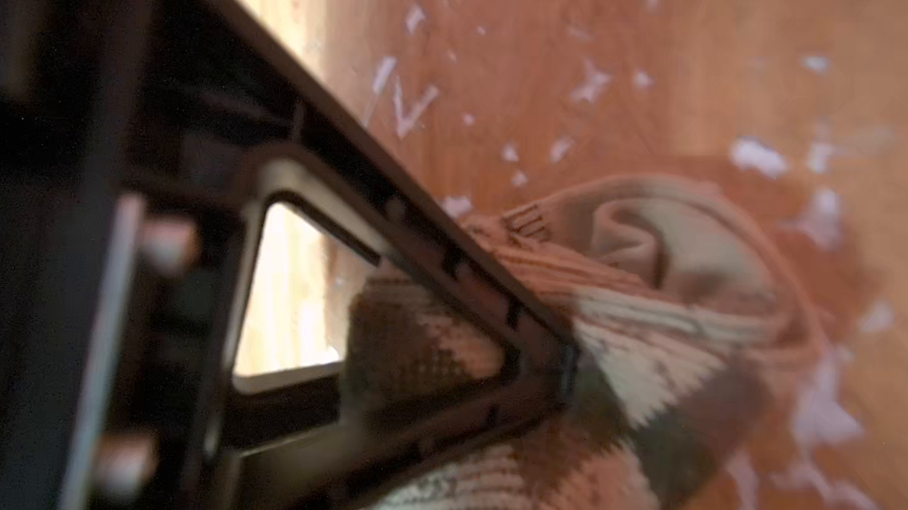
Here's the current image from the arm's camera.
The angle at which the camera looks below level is 63°.
